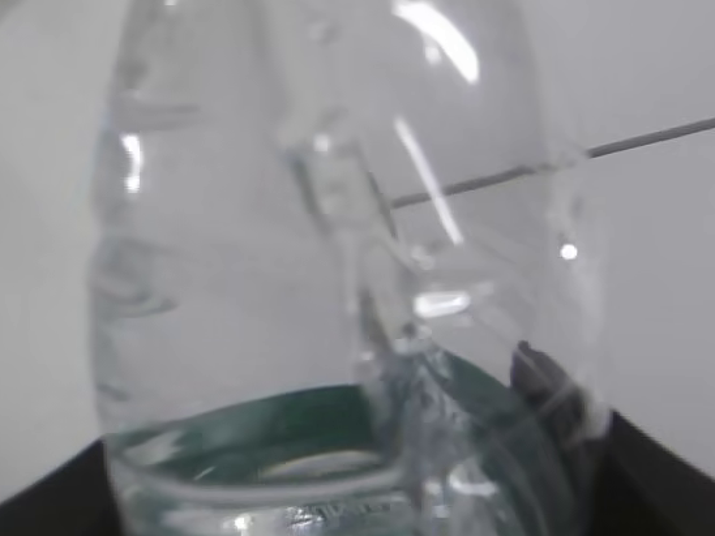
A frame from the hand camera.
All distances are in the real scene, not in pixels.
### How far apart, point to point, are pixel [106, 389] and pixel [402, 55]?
20.5 centimeters

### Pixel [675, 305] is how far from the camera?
29.3 centimeters

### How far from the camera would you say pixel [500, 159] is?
31.0 centimeters

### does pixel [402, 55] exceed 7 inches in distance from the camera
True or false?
true

